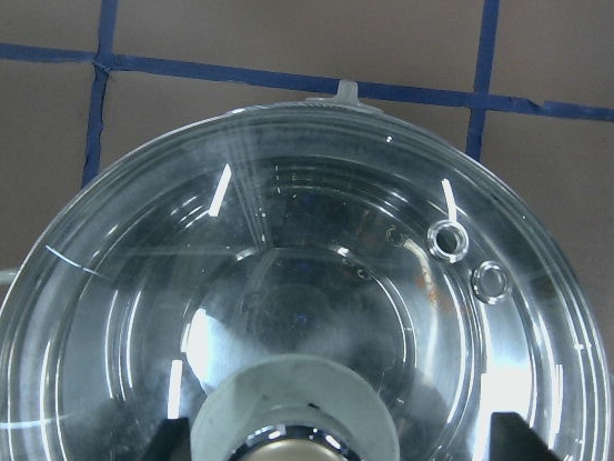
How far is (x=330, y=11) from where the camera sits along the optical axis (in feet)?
1.075

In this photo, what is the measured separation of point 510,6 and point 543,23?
2.4cm

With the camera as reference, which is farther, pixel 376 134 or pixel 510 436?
pixel 376 134

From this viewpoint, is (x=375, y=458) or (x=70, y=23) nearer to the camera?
(x=375, y=458)

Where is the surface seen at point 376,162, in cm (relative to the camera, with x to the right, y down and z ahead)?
(2.7, -2.7, 20.4)

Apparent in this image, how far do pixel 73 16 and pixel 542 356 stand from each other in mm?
326

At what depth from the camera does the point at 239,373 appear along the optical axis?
164 mm

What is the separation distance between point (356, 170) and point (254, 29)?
0.163 m

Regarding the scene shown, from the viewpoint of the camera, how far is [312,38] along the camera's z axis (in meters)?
0.328

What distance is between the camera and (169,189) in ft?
0.669

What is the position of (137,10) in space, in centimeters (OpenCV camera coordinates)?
(-10.7, -13.8, 32.6)

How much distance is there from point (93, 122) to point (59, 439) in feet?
0.650

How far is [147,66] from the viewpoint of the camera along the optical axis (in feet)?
1.070

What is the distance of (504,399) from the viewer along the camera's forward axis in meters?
0.219

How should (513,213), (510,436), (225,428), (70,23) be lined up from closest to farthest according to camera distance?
1. (510,436)
2. (225,428)
3. (513,213)
4. (70,23)

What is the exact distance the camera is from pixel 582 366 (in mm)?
197

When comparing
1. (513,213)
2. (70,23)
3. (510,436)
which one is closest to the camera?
(510,436)

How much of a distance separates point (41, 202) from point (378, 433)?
0.874 feet

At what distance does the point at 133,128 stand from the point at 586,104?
0.288 meters

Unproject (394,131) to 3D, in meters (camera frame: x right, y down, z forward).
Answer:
(0.033, -0.037, 0.195)

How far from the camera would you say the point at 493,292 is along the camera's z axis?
0.693ft

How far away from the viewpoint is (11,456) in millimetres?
192

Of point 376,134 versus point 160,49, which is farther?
point 160,49
